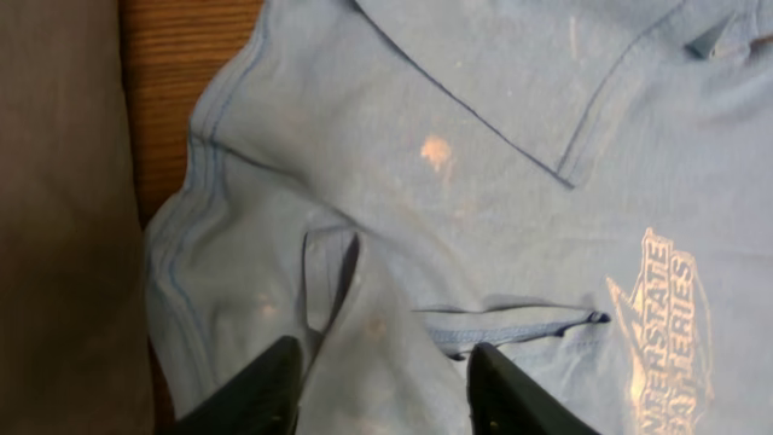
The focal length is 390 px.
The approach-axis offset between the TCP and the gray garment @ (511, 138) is 4.4 in.
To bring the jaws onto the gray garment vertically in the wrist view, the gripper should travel 1.0 in up.
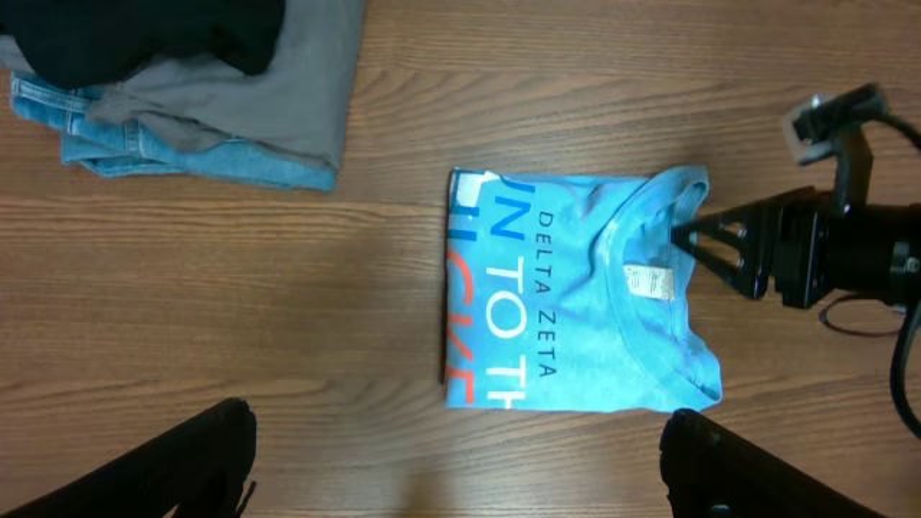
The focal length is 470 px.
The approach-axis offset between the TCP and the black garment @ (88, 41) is 10.4 in.
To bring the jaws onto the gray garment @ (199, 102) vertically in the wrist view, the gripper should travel 1.0 in up.
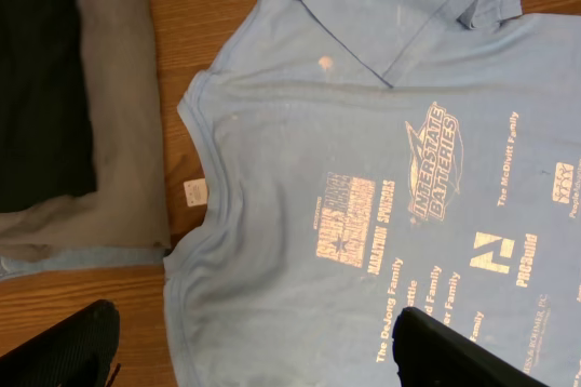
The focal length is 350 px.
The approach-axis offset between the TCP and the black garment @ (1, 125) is 7.5 in.
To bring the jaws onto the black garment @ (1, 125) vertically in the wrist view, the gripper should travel 0.1 in up.
